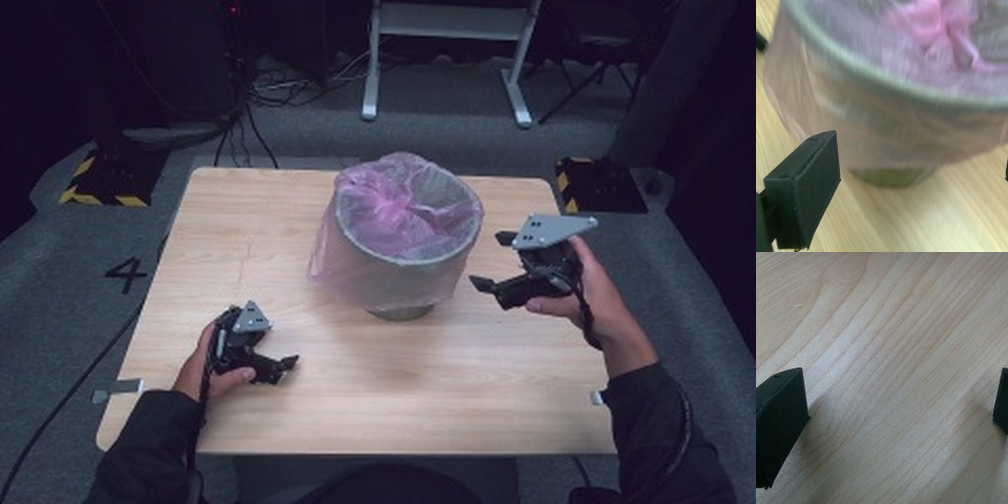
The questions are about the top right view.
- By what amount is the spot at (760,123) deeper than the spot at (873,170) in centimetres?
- 5.3 cm
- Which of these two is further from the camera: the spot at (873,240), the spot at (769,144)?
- the spot at (769,144)
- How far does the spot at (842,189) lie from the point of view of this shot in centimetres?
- 28.0 cm
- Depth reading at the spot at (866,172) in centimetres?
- 27.2 cm
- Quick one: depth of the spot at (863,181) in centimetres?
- 28.8 cm
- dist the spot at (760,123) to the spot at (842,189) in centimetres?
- 14.1 cm
